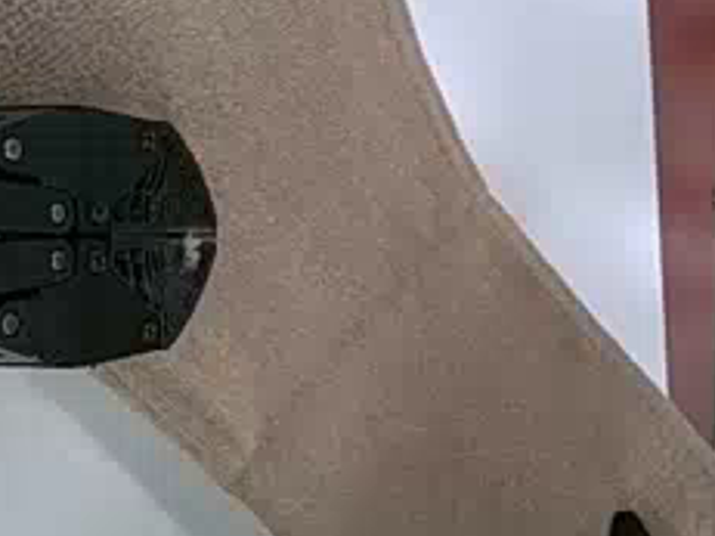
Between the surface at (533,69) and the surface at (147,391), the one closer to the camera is the surface at (147,391).
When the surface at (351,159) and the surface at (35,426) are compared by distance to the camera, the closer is the surface at (35,426).
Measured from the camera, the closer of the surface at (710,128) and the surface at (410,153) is the surface at (410,153).
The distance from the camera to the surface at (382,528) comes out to 11.6 in.
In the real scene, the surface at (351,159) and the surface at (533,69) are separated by 5.7 in, point to point.
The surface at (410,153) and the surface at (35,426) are 6.8 in apart.
